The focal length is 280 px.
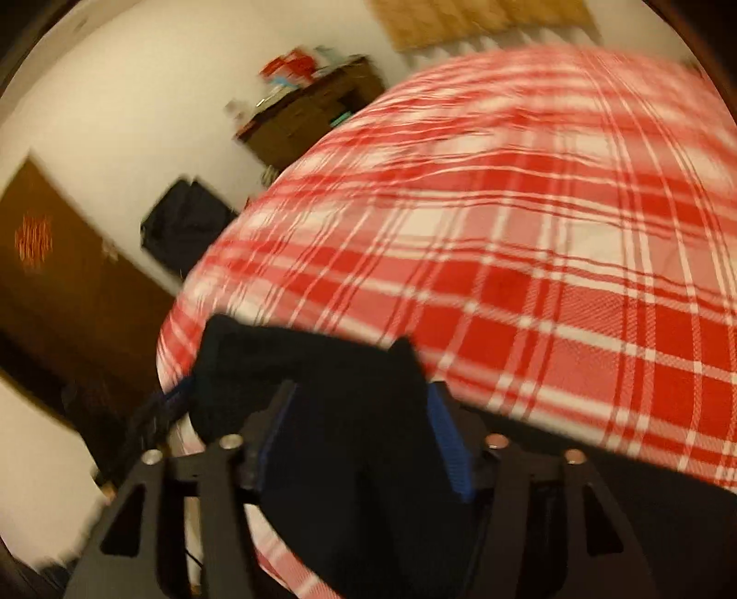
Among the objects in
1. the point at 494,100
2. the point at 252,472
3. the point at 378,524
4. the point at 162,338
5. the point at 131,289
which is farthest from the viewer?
the point at 131,289

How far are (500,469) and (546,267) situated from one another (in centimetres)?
15.1

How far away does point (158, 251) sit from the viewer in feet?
4.79

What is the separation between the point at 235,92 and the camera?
5.067 feet

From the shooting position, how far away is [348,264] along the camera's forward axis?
10.84 inches

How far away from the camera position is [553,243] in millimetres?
163

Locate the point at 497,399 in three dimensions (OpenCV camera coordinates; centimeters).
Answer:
(7.5, 4.5, 13.6)

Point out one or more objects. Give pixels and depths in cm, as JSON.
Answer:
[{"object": "dark bag", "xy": [184, 231], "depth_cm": 151.8}]

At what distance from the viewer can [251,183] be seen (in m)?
1.90

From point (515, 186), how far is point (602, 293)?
13.3 centimetres

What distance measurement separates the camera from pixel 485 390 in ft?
0.47

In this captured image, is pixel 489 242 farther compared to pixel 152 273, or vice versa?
pixel 152 273

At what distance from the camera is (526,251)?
0.567ft

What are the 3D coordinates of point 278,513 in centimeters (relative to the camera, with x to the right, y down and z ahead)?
(-5.6, 13.7, 15.4)

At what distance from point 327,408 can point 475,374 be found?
0.309 ft

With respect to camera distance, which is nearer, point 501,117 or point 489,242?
point 489,242

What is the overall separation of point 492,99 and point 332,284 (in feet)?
1.48

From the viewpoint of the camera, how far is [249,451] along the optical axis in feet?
0.24
